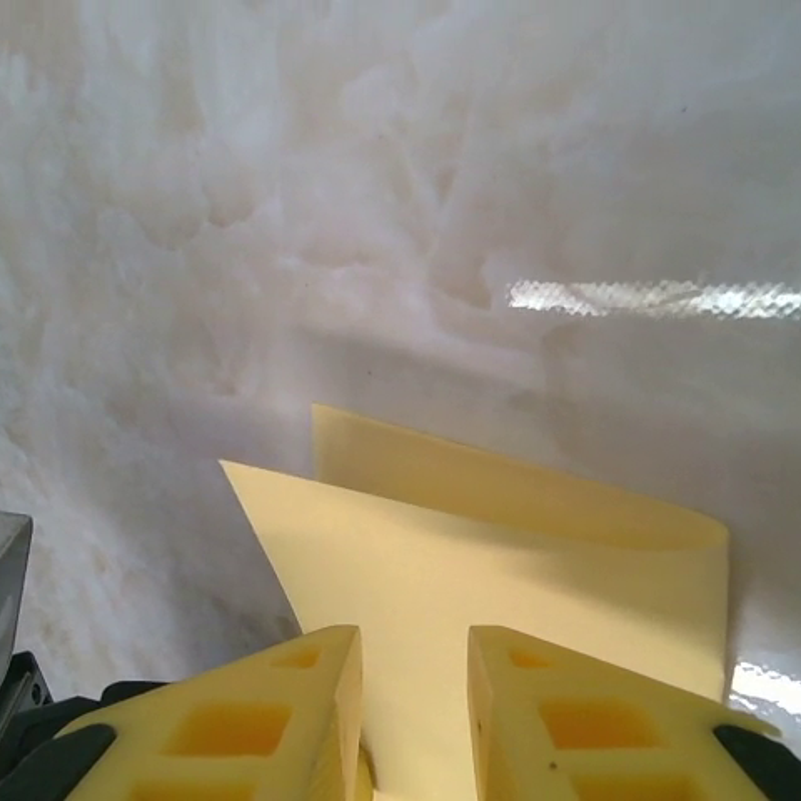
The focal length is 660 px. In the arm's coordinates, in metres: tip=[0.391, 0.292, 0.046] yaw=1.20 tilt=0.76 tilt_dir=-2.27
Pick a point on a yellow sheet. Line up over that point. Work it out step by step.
Yellow sheet: at (439, 538)
Going straight down, the gripper lands at: (545, 570)
Offset right in the image ≈ -0.025 m
Offset up in the image ≈ 0.000 m
Image right, in the arm's axes = (cos(yaw), sin(yaw)) = (cos(1.20), sin(1.20)) = (0.362, 0.932)
Image up, in the arm's axes = (-sin(yaw), cos(yaw)) = (-0.932, 0.362)
Move = offset right × image right + offset up × image up = -0.025 × (0.362, 0.932) + 0.000 × (-0.932, 0.362) = (-0.009, -0.023) m
Goal = tip + move = (0.391, 0.292) + (-0.009, -0.023) = (0.382, 0.269) m
Length of the move = √((-0.009)² + (-0.023)²) = 0.025 m
Already lined up (within 0.02 m)? 0.025 ≥ 0.02, so no
